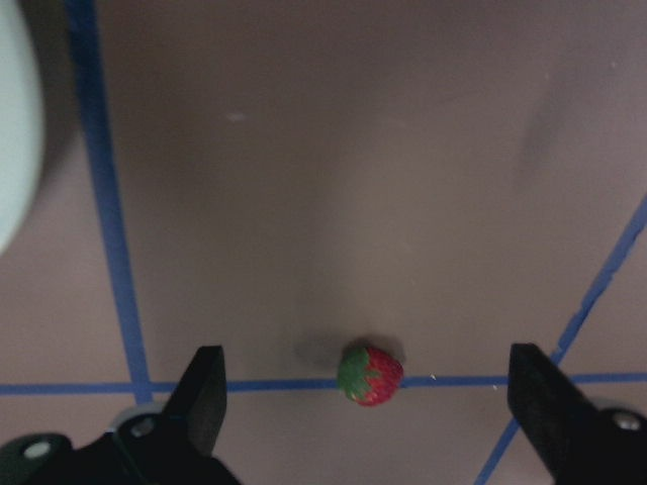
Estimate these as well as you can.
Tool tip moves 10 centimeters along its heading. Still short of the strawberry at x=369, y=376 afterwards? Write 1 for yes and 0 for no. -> 0
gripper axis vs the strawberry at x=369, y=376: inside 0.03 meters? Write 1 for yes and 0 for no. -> 0
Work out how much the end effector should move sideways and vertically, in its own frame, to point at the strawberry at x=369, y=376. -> right 0.6 centimeters, down 4.5 centimeters
